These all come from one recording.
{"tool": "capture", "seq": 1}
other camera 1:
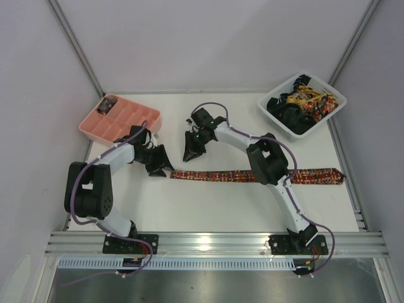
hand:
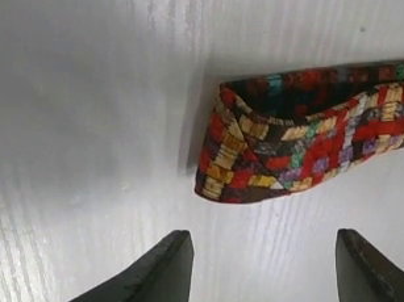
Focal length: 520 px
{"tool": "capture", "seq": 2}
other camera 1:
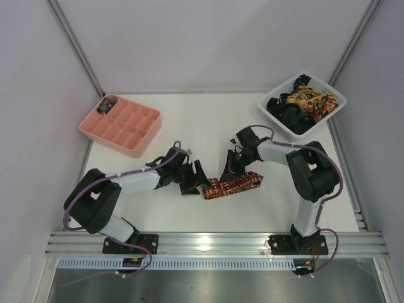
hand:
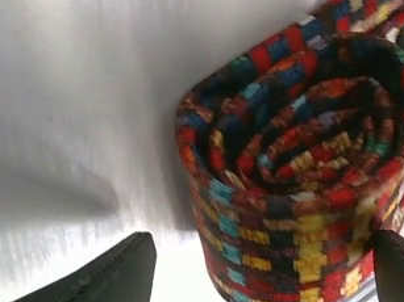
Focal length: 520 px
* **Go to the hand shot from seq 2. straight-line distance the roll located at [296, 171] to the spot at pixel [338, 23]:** 5.2 cm
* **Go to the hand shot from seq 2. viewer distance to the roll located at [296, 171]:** 15.4 cm
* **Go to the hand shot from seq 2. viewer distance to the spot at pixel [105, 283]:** 11.1 cm
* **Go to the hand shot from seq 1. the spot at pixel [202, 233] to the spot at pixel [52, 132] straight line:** 7.3 cm
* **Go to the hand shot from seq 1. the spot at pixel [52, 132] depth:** 13.8 cm
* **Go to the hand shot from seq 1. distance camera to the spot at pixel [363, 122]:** 18.5 cm
